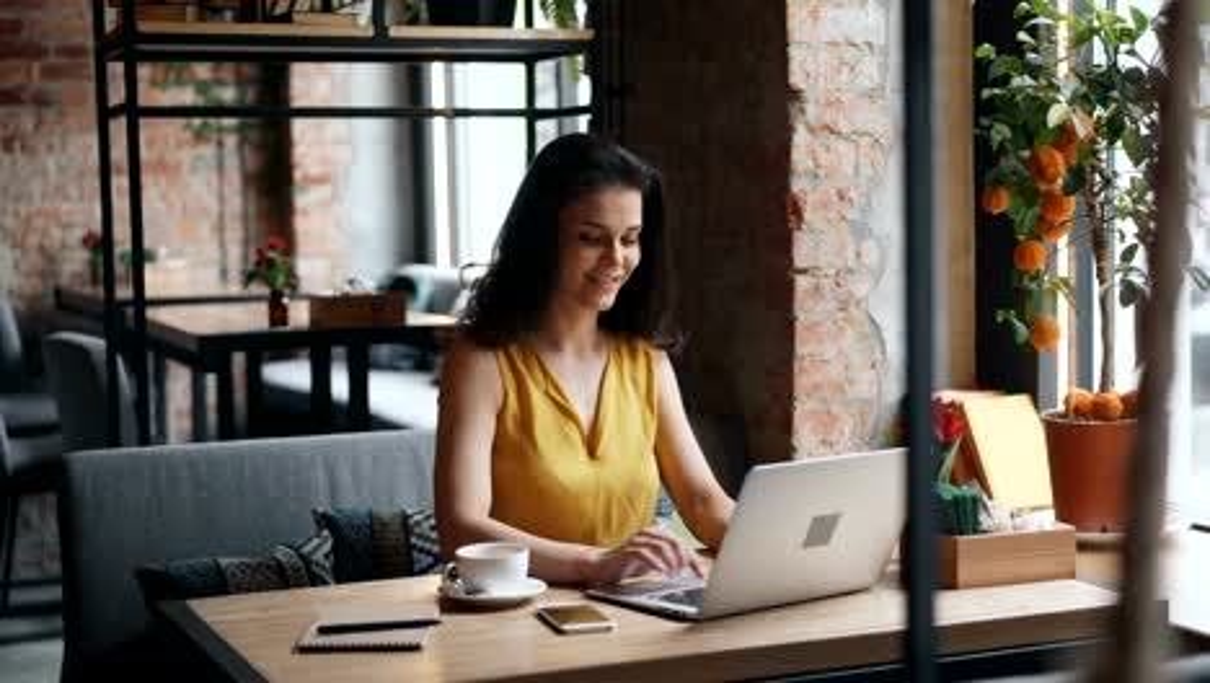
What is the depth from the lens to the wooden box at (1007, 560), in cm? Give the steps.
Edges: (939, 563), (1077, 552)
Real span parallel to the image plane ≈ 18.6 cm
Span in pixels = √((1077 − 939)² + (563 − 552)²) = 138 px
Focal length ≈ 1880 px
Distance = focal length × real span ÷ span in pixels = 1880 × 18.6 ÷ 138 = 253.4 cm
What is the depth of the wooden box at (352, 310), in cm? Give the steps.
Edges: (308, 312), (407, 309)
Real span parallel to the image plane ≈ 27.9 cm
Span in pixels = √((407 − 308)² + (312 − 309)²) = 99 px
Distance = focal length × real span ÷ span in pixels = 1880 × 27.9 ÷ 99 = 529.8 cm
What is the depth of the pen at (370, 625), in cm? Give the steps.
Edges: (315, 629), (441, 620)
Real span parallel to the image plane ≈ 15.3 cm
Span in pixels = √((441 − 315)² + (629 − 620)²) = 126 px
Distance = focal length × real span ÷ span in pixels = 1880 × 15.3 ÷ 126 = 228.3 cm
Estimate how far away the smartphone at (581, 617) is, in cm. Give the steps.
Edges: (536, 610), (616, 626)
Real span parallel to the image plane ≈ 10.1 cm
Span in pixels = √((616 − 536)² + (626 − 610)²) = 82 px
Distance = focal length × real span ÷ span in pixels = 1880 × 10.1 ÷ 82 = 231.6 cm
